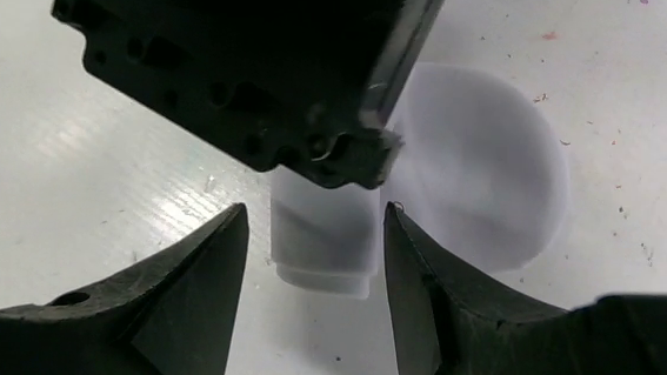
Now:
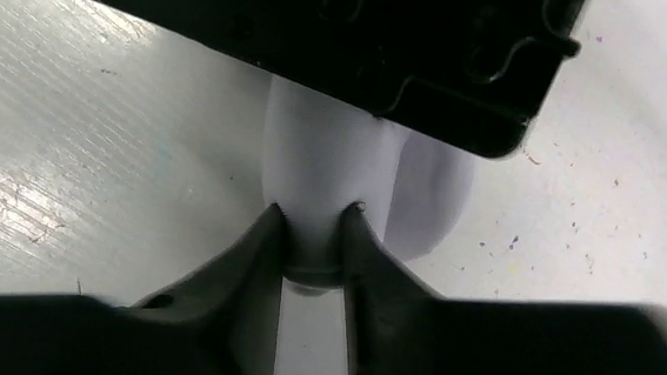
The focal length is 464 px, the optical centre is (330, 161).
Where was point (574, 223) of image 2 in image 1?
[622, 208]
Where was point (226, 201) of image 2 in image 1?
[243, 190]
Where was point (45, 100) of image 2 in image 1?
[109, 117]
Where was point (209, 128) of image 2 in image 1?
hidden
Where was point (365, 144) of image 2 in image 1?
hidden
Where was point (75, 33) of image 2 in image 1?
hidden
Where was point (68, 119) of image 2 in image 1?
[124, 130]
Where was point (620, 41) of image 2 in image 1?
out of view
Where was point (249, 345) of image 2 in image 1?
on the gripper
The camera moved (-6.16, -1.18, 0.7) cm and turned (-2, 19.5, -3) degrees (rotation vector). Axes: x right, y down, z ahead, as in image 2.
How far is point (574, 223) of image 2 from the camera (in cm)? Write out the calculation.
Same point in image 1: (622, 208)
Lens distortion: small
Corrected for the turn = (622, 208) rotated by (2, -19.5, 3) degrees = (432, 196)
Parallax in x = 432 - 574 = -142 px
Pixels from centre = 432 - 330 = 102 px
Depth = (focal length × move right - pixels from centre × move ahead) / parallax = (464 × (-6.16) - 102 × 0.7) / (-142) = (-2858.24 - 71.4) / (-142) = -2929.64 / (-142) = 20.6 cm
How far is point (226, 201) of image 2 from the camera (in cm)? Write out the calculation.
Same point in image 1: (243, 190)
Lens distortion: small
Corrected for the turn = (243, 190) rotated by (2, -19.5, 3) degrees = (60, 167)
Parallax in x = 60 - 226 = -166 px
Pixels from centre = 60 - 330 = -270 px
Depth = (focal length × move right - pixels from centre × move ahead) / parallax = (464 × (-6.16) - (-270) × 0.7) / (-166) = (-2858.24 - (-189)) / (-166) = -2669.24 / (-166) = 16.1 cm
